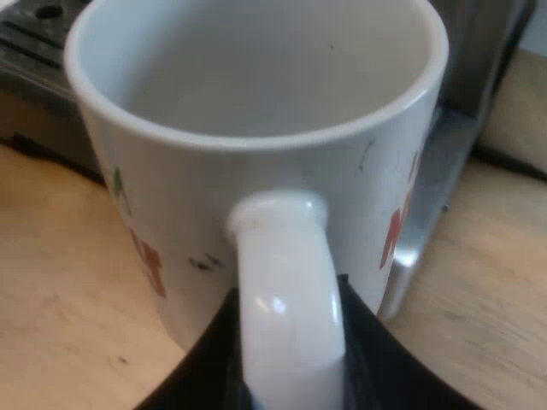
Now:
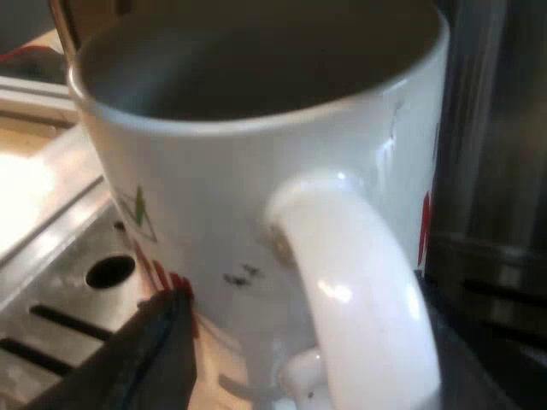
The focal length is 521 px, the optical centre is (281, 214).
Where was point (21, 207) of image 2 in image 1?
out of view
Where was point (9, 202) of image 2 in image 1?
out of view
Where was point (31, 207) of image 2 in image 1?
out of view
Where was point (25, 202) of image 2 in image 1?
out of view
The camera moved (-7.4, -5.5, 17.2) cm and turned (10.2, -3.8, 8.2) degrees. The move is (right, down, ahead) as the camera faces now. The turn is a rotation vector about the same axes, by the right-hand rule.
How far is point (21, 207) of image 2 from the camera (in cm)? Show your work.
In image 1: out of view, so can't triangulate
Depth by eye ≈ 25.0 cm
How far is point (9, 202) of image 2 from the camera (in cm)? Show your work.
In image 1: out of view, so can't triangulate
Depth by eye ≈ 25.6 cm
